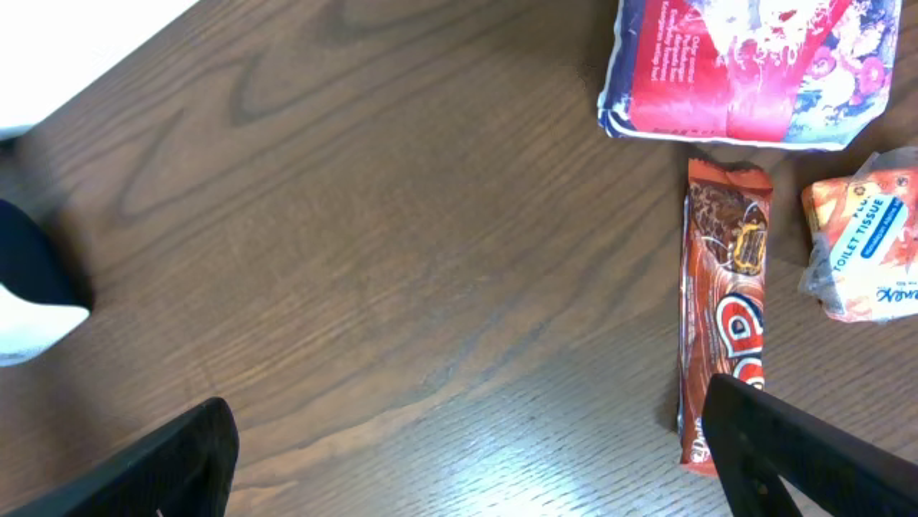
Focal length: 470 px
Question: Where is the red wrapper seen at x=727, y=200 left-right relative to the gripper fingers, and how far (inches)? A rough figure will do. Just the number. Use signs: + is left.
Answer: -6

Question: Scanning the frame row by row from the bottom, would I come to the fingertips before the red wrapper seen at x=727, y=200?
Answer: yes

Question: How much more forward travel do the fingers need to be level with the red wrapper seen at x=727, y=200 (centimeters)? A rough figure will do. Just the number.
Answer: 18

